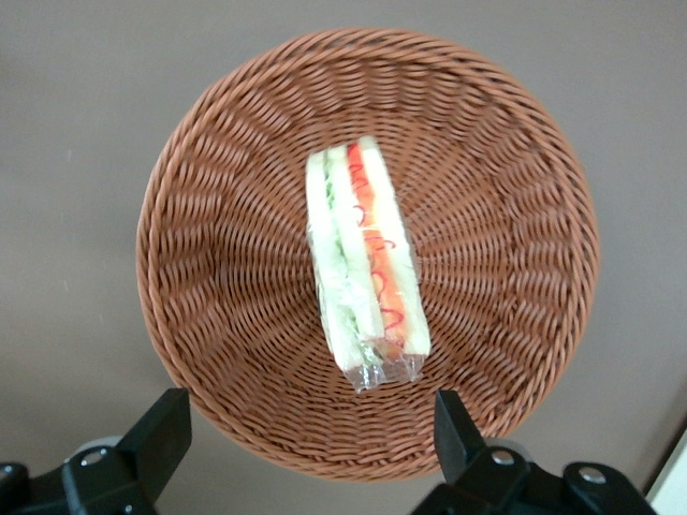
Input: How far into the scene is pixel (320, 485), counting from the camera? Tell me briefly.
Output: The camera's distance to pixel (320, 485) comes out to 34.6 centimetres.
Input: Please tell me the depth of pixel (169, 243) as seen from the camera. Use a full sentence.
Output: From the viewpoint of this photo, pixel (169, 243) is 27.1 centimetres away.
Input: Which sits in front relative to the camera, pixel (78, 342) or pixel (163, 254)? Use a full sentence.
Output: Of pixel (78, 342) and pixel (163, 254), the camera is closer to pixel (163, 254).
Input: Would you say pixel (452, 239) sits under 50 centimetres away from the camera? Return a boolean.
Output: True
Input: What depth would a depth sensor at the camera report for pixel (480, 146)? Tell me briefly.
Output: Pixel (480, 146) is at a depth of 28.4 centimetres.
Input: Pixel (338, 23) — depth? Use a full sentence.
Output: Relative to the camera, pixel (338, 23) sits at a depth of 29.2 centimetres.
